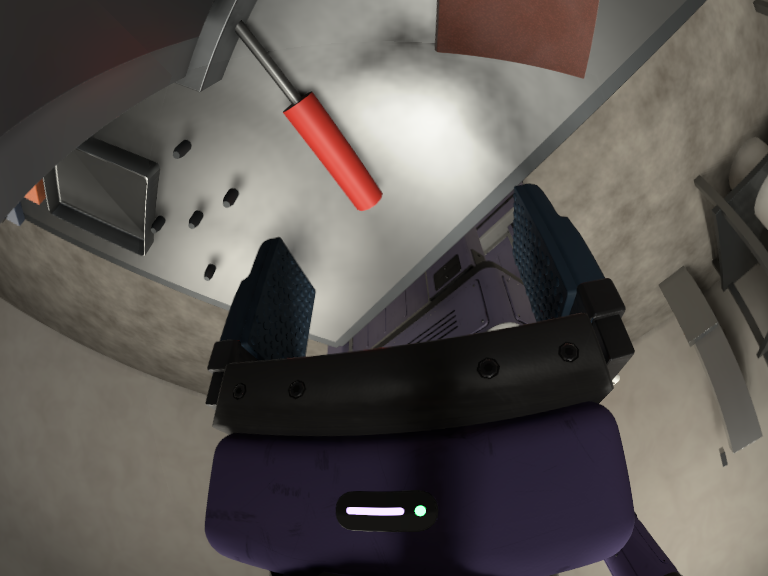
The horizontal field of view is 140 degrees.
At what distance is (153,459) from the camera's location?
254.4 centimetres

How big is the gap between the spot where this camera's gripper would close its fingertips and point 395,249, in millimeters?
311

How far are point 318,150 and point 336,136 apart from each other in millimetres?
23

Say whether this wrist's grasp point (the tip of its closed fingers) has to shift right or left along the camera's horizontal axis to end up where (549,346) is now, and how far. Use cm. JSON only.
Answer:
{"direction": "right", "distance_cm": 2.7}

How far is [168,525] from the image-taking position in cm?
218.7

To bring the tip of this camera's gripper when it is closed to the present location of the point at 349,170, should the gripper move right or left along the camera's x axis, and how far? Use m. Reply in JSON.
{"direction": "left", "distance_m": 0.043}

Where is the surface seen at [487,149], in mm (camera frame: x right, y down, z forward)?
(117, -157, 319)

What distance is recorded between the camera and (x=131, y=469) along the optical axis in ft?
7.559

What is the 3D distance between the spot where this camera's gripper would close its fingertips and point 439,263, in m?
0.510

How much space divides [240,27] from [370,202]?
0.757 ft

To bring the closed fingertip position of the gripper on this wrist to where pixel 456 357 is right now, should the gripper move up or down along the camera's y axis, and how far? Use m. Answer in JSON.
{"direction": "down", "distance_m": 0.033}

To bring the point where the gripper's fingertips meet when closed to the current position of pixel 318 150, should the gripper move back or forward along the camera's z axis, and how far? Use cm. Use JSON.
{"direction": "forward", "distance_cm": 15.7}

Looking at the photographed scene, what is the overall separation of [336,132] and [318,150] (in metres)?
0.025

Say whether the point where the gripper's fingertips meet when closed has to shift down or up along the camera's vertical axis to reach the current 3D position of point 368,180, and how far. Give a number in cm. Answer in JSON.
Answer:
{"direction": "up", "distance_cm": 9.7}

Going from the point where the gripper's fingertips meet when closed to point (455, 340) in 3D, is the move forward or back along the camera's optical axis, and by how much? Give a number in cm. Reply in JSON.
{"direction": "back", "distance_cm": 6.3}

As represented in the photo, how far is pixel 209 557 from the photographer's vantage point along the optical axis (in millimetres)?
2216

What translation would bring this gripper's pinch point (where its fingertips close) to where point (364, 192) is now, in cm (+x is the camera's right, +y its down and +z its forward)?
(-2.8, -8.4, 19.7)

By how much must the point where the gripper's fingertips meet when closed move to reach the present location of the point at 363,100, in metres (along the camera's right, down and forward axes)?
(-0.028, -0.171, 0.148)

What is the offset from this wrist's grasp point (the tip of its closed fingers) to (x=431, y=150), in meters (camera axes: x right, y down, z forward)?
(0.045, -0.134, 0.193)

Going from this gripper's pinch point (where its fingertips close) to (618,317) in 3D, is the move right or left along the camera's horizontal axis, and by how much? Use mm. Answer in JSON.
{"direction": "right", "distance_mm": 52}
